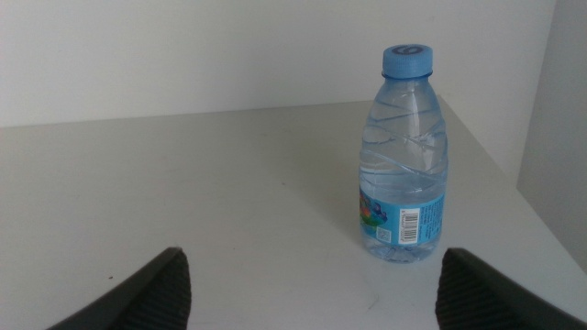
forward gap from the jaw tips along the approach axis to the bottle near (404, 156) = 17.9 centimetres.
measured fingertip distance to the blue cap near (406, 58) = 18.8 centimetres.
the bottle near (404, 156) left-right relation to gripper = Right.
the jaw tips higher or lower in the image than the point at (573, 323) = Higher.
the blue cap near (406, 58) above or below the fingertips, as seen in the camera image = Above.
